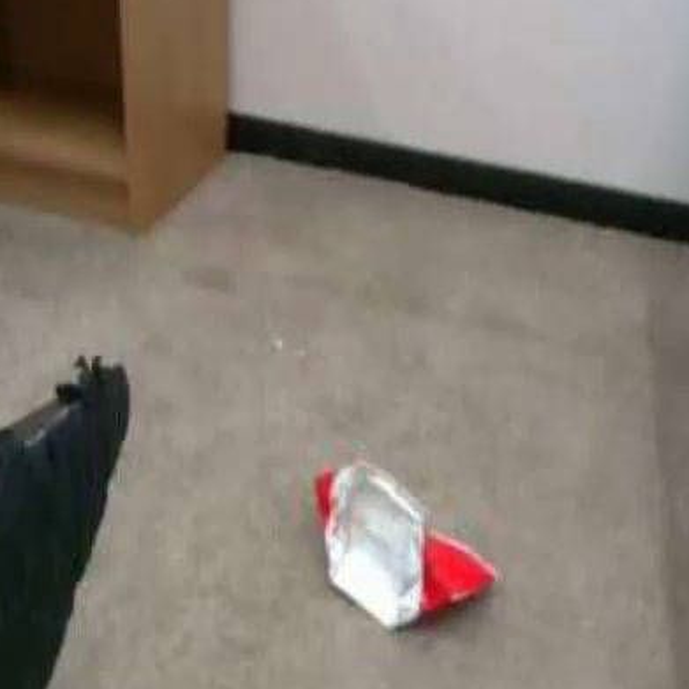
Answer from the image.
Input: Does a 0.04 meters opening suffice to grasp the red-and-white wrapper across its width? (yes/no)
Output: no
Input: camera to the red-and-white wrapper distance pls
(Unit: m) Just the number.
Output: 0.673
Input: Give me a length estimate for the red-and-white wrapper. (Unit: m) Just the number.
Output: 0.139
